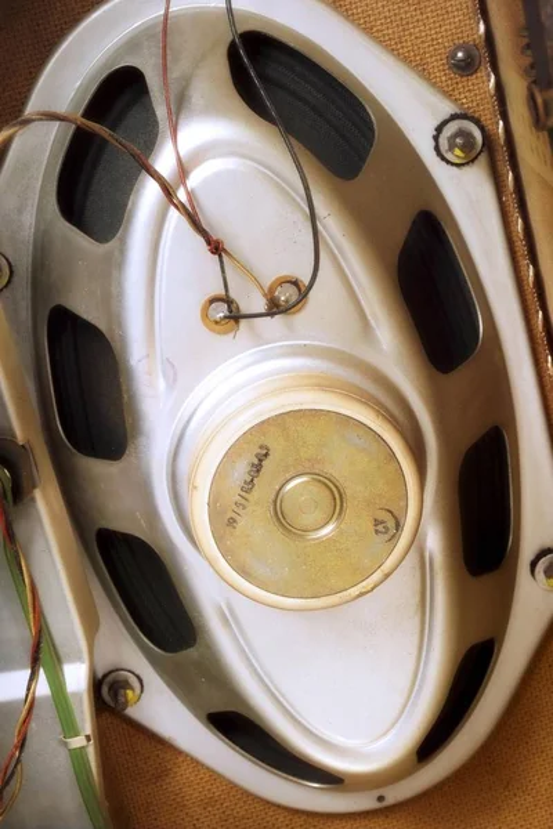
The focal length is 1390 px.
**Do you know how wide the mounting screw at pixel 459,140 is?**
1.5 centimetres

